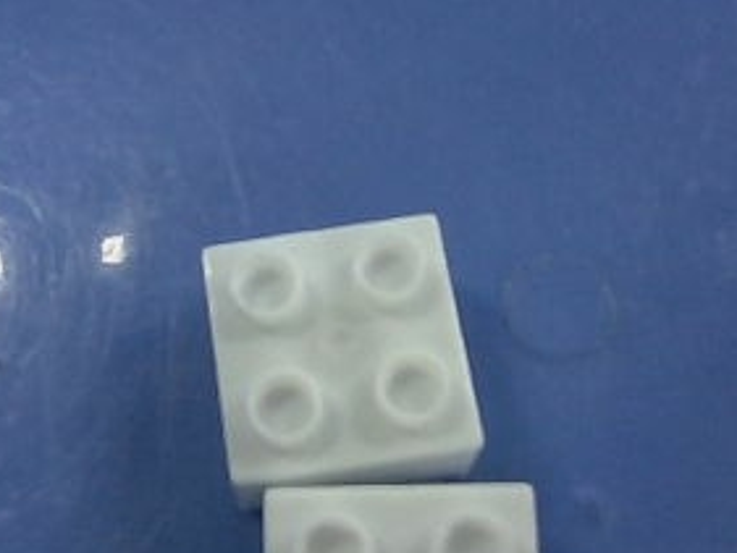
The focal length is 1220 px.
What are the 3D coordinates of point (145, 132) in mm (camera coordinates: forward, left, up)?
(188, 35, 22)

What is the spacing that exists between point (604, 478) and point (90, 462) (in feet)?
0.234

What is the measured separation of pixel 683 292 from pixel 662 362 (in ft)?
0.038

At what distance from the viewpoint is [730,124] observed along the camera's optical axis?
0.191 m

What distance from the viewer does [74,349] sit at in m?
0.176

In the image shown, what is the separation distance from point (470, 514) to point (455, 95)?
0.074 m

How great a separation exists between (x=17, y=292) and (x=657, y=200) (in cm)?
9.7

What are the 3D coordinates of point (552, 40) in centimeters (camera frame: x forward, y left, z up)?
(19.6, -2.9, 3.8)

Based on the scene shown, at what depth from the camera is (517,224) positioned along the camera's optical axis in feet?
0.606

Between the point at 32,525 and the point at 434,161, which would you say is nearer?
the point at 32,525

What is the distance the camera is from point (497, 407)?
0.574 feet

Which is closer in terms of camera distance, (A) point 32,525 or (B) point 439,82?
(A) point 32,525

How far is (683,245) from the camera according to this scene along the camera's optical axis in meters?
0.184

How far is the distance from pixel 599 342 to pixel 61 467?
7.8cm

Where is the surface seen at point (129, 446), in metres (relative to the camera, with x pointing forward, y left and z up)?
(0.171, 0.034, -0.024)

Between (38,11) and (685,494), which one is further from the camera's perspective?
(38,11)

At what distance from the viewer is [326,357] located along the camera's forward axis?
0.154 m

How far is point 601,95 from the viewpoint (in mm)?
192

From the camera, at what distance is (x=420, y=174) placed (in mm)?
187

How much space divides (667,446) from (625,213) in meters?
0.035

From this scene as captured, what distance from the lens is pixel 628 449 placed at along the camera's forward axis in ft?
0.569
